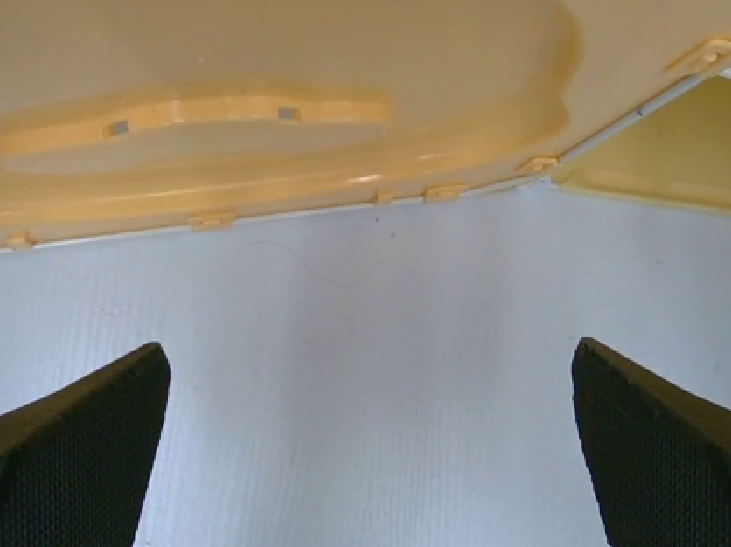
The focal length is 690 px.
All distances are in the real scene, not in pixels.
(1) How distant is pixel x=362, y=450 from pixel x=259, y=324?
Solution: I'd say 8.5 cm.
(2) I want to know how far pixel x=389, y=280 is from the camera.
Solution: 37.4 cm or so.
(3) Work out which of pixel x=121, y=367 and pixel x=362, y=450 is closer to the camera.
Solution: The closer one is pixel x=121, y=367.
(4) Which is nearer to us in this shot, pixel x=614, y=507 or pixel x=574, y=276?
Solution: Going with pixel x=614, y=507.
